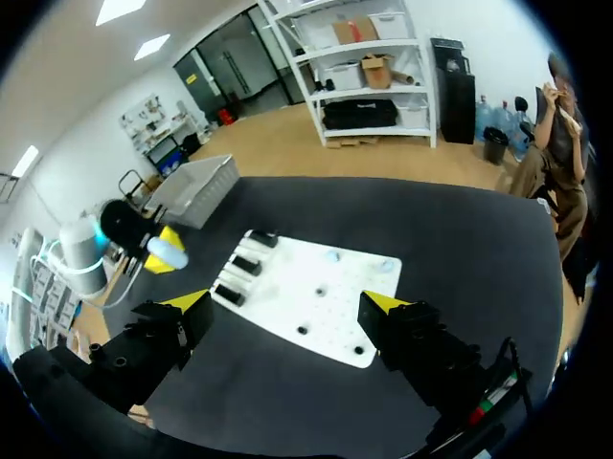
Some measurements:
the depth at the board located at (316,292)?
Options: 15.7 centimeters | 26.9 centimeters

26.9 centimeters

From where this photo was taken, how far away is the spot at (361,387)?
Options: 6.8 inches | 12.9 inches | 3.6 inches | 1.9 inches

6.8 inches

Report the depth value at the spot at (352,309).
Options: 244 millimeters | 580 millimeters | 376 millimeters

244 millimeters

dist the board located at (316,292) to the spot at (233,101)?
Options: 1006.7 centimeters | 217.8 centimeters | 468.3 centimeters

468.3 centimeters

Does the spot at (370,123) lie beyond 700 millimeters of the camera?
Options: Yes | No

Yes

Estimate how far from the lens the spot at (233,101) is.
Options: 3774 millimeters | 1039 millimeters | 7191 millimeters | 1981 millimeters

3774 millimeters

